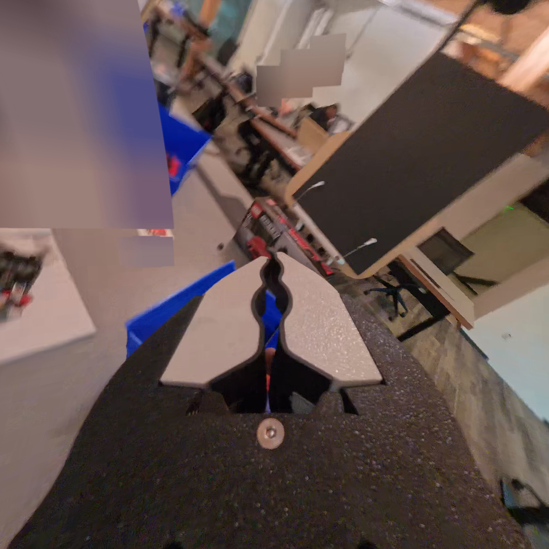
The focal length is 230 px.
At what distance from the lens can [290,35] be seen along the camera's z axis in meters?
4.781

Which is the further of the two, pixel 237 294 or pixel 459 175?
pixel 459 175

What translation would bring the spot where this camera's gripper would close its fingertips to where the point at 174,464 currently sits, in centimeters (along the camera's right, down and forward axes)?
(-1.8, 4.7, -9.9)

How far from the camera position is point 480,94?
18.09 inches

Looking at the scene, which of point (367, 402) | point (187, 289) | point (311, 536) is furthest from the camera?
point (187, 289)

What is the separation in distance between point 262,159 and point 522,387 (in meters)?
4.937

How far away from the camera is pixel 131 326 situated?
25.4 cm

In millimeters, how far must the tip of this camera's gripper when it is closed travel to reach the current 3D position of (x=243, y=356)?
82

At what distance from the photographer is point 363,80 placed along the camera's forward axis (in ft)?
14.253

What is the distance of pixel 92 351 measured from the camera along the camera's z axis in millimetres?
300

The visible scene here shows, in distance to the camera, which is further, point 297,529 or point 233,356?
point 233,356

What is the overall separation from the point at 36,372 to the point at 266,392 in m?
0.273

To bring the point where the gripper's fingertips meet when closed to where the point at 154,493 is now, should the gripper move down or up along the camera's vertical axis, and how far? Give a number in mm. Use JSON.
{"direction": "down", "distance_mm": 49}

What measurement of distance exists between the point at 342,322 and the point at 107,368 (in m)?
0.338

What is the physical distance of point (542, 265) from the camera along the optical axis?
13.279 ft

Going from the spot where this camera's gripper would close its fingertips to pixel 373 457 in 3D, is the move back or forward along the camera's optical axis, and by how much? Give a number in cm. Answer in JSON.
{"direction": "back", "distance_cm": 9.8}

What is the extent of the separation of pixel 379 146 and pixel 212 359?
2.064 feet

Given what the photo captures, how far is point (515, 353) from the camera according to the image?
3.412 metres

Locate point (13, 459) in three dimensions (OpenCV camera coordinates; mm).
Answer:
(-242, 171, 213)

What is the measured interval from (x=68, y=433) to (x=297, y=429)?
32.3 cm

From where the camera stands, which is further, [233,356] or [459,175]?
[459,175]

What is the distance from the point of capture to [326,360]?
6.9 centimetres

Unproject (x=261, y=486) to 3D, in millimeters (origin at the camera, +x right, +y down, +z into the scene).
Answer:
(-2, 39, 42)

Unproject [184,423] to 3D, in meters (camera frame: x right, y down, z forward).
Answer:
(-0.020, 0.033, 0.051)

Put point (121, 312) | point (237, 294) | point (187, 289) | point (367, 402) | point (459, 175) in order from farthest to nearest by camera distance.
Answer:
point (459, 175)
point (121, 312)
point (187, 289)
point (237, 294)
point (367, 402)

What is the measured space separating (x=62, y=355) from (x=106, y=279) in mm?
128

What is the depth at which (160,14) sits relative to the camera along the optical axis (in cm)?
319.5
